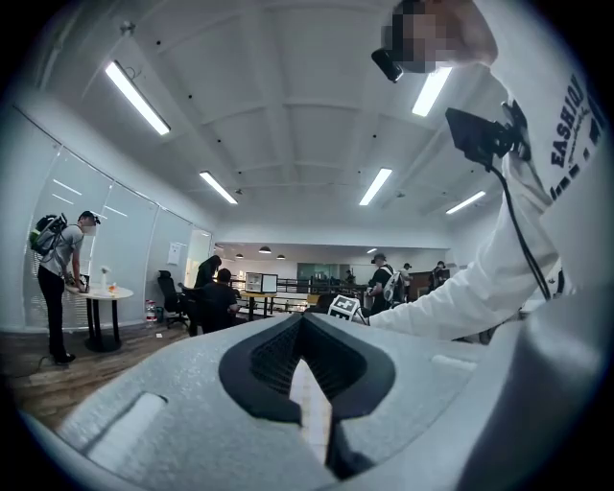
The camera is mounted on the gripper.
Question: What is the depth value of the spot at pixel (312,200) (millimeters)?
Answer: Roughly 4425 millimeters.

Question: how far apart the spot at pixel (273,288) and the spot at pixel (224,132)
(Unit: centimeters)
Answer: Best guess: 351 centimeters.

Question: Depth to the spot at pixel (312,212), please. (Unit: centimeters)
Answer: Somewhere near 435 centimeters.

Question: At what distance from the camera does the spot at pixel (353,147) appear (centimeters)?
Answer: Somewhere near 253 centimeters.

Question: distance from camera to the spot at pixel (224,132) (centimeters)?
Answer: Around 223 centimeters.

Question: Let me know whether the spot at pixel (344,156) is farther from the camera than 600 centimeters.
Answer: No.

